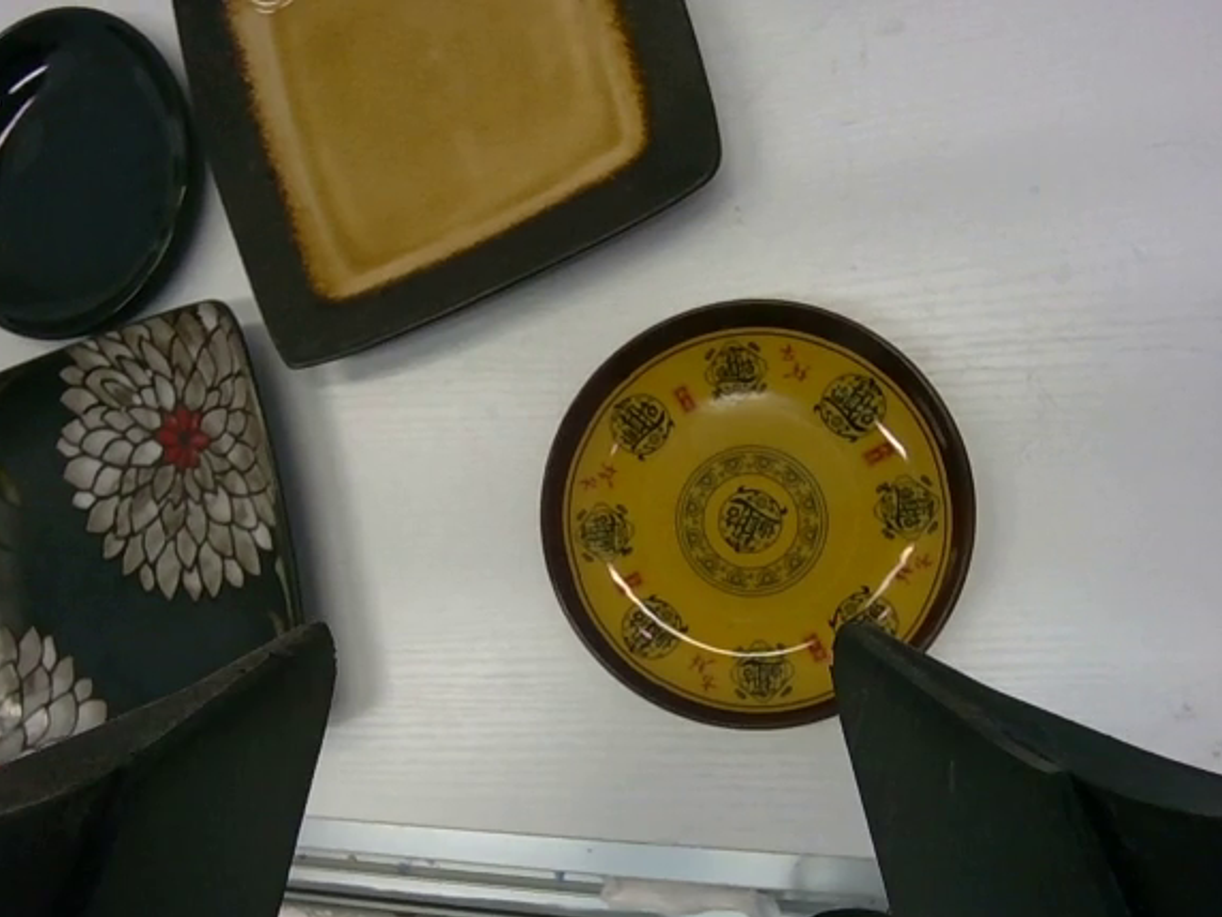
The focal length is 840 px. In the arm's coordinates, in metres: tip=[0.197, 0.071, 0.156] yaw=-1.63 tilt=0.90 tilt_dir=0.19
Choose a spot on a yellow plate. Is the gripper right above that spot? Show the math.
Yellow plate: pixel (757, 514)
Going straight down, the gripper lands at: (719, 589)
Gap right in the picture: about 0.014 m
Gap up in the picture: about 0.027 m
Picture right, in the arm's axes = (cos(yaw), sin(yaw)) = (cos(-1.63), sin(-1.63)) = (-0.059, -0.998)
Picture up, in the arm's axes = (-sin(yaw), cos(yaw)) = (0.998, -0.059)
Move = gap right * picture right + gap up * picture up = 0.014 * (-0.059, -0.998) + 0.027 * (0.998, -0.059) = (0.026, -0.016) m
New position = tip + move = (0.197, 0.071) + (0.026, -0.016) = (0.223, 0.055) m
Length of the move = sqrt(0.026^2 + (-0.016)^2) = 0.031 m
Lined up (within 0.02 m)? 0.031 >= 0.02, so no
